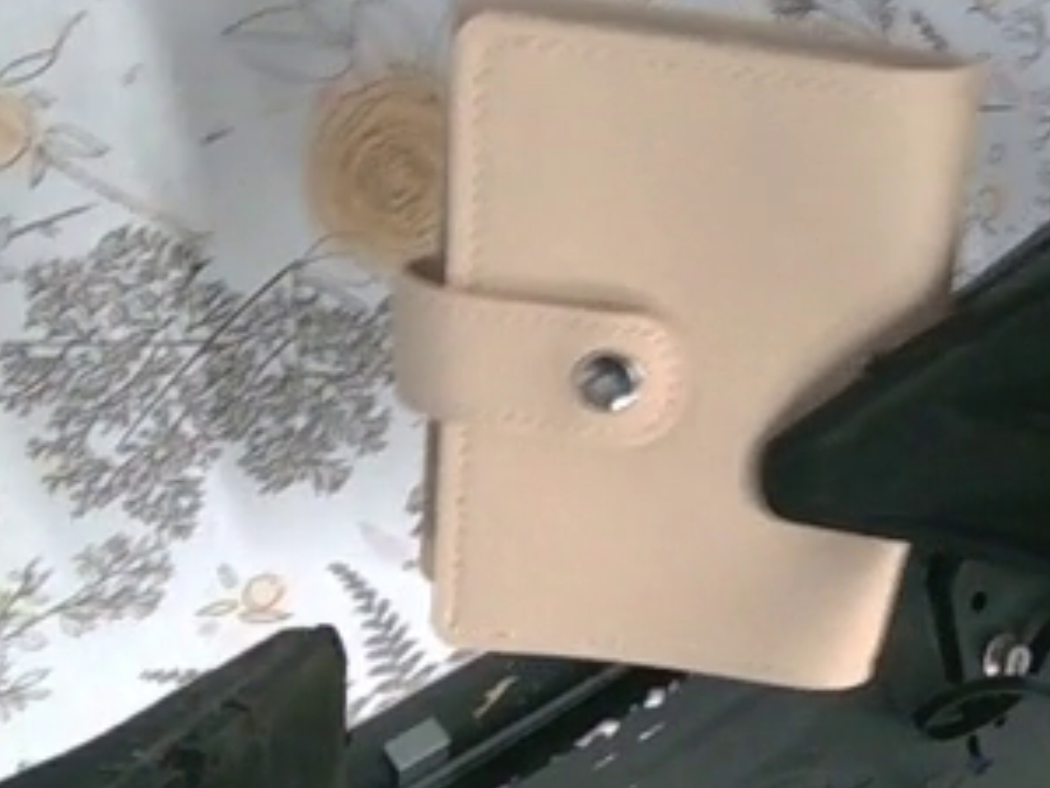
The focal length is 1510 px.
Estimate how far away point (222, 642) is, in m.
0.31
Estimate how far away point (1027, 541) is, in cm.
23.1
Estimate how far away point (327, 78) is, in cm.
29.7
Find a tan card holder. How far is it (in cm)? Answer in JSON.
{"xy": [705, 159], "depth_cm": 21.6}
